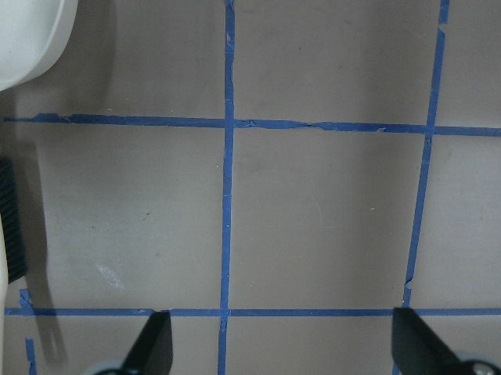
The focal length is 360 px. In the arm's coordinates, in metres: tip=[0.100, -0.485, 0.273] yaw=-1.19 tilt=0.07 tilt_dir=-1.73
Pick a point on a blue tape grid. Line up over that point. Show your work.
Blue tape grid: pixel (227, 194)
Where the gripper would land: (249, 202)
Offset right in the image: about -0.025 m
Offset up in the image: about 0.010 m
Image right, in the arm's axes = (cos(yaw), sin(yaw)) = (cos(-1.19), sin(-1.19)) = (0.372, -0.928)
Image up, in the arm's axes = (-sin(yaw), cos(yaw)) = (0.928, 0.372)
Move = offset right * image right + offset up * image up = -0.025 * (0.372, -0.928) + 0.010 * (0.928, 0.372) = (0.000, 0.027) m
Goal = tip + move = (0.100, -0.485) + (0.000, 0.027) = (0.100, -0.458) m
Length of the move = sqrt(0.000^2 + 0.027^2) = 0.027 m
Lined up to begin with (within 0.02 m)? 0.027 >= 0.02, so no
